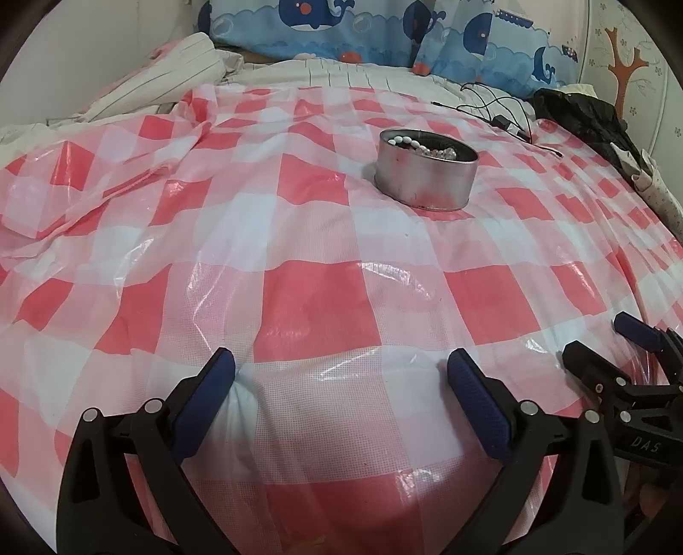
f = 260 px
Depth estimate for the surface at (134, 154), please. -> About 243 mm.
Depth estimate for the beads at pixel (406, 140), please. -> About 246 mm.
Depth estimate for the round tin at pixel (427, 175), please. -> About 195 mm.
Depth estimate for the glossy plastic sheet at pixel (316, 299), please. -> About 128 mm.
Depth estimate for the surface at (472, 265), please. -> About 162 mm.
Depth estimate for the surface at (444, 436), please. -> About 86 mm.
